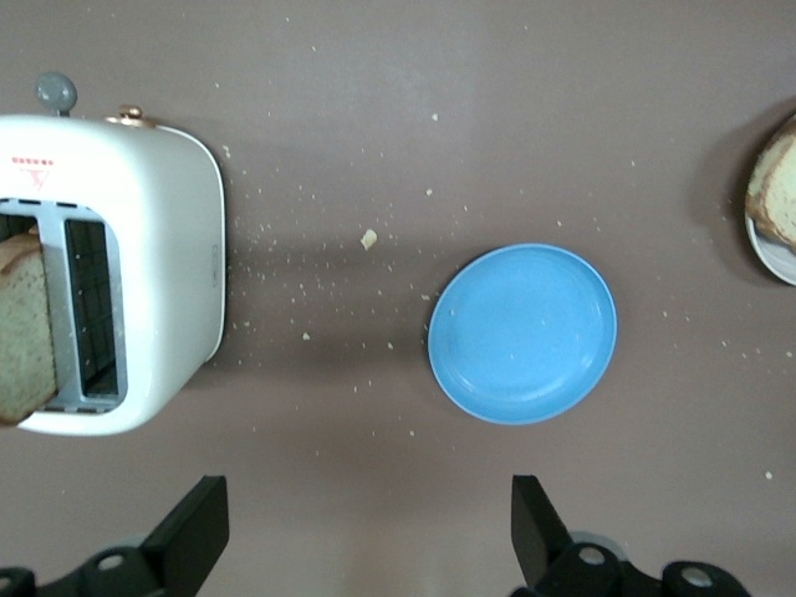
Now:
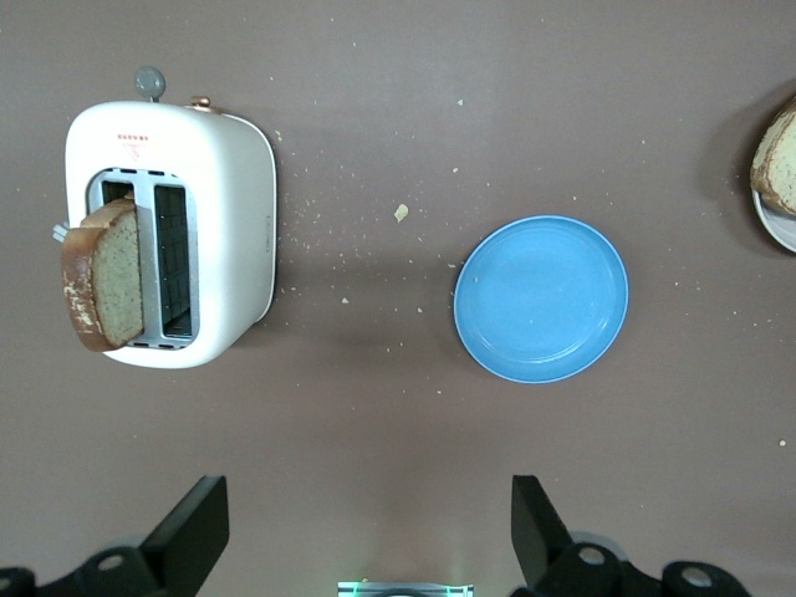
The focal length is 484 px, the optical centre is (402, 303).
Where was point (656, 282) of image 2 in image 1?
[644, 313]
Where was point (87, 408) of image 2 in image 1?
[4, 462]
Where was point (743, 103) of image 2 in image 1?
[736, 124]
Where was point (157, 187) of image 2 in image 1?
[68, 221]
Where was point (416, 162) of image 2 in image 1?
[385, 182]
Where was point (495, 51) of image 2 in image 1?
[473, 60]
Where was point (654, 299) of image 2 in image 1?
[642, 330]
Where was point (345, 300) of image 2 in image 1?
[306, 335]
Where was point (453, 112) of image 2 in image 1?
[426, 127]
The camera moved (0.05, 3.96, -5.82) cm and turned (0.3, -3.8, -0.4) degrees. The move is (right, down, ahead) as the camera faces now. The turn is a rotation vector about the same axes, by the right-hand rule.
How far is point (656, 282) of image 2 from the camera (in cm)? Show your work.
Same point in image 1: (644, 313)
Lens distortion: small
Without the rotation = (644, 313) rotated by (-0.3, 3.8, 0.4) degrees = (686, 318)
Parallax in y = 318 - 282 = 36 px
Pixels from centre = 318 - 303 = 15 px
Depth = (focal length × move down - pixels from centre × move ahead) / parallax = (484 × 3.96 - 15 × (-5.82)) / 36 = (1916.64 - (-87.3)) / 36 = 2003.94 / 36 = 55.7 cm
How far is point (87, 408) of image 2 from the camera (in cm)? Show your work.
Same point in image 1: (4, 462)
Lens distortion: small
Without the rotation = (4, 462) rotated by (-0.3, 3.8, 0.4) degrees = (53, 454)
Parallax in y = 454 - 408 = 46 px
Pixels from centre = 454 - 303 = 151 px
Depth = (focal length × move down - pixels from centre × move ahead) / parallax = (484 × 3.96 - 151 × (-5.82)) / 46 = (1916.64 - (-878.82)) / 46 = 2795.46 / 46 = 60.8 cm
